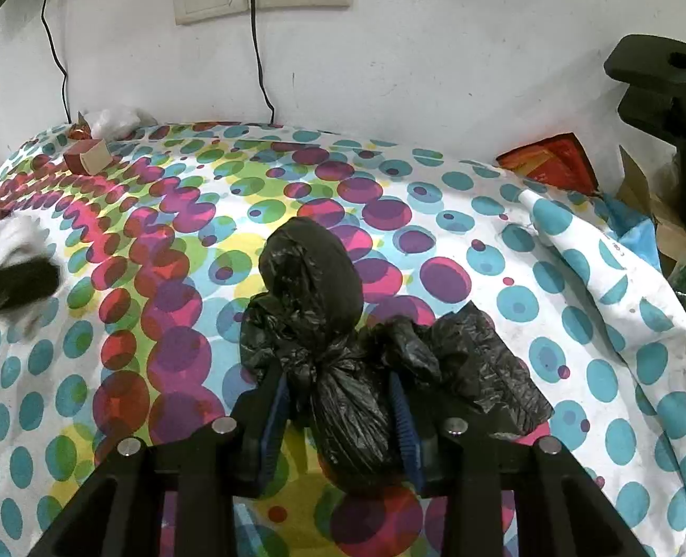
How far back from the lens is pixel (321, 3)?

About 17.7 centimeters.

How far back from the lens is pixel (201, 192)?

About 20.9 centimeters.

How far back from the lens is pixel (514, 458)?

About 6.3 centimeters.

How far back from the lens is pixel (426, 271)?

About 16.3 centimeters.

How far back from the lens is pixel (483, 112)?

About 21.2 centimeters.

